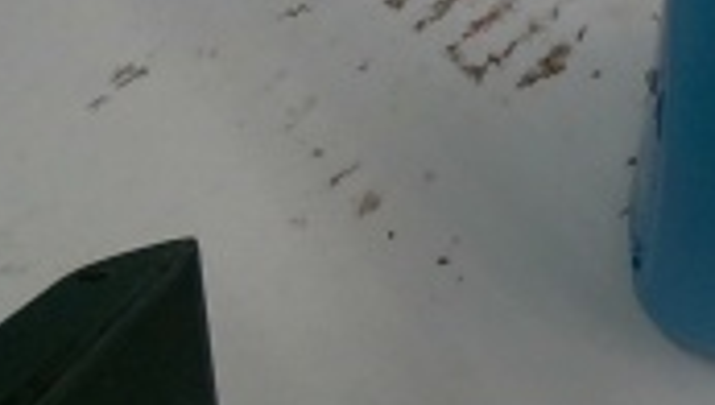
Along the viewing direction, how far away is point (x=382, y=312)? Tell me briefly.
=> 7.4 inches.
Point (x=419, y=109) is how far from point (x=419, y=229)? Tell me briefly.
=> Somewhere around 1.3 inches.
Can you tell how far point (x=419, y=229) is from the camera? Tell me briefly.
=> 7.7 inches from the camera.
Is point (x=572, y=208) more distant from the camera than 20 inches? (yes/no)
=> no
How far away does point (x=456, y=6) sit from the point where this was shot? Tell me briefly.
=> About 9.0 inches.
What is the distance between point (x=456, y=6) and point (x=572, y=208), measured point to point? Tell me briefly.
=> Straight line: 2.6 inches.
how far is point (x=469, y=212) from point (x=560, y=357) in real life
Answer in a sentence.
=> I get 1.5 inches.
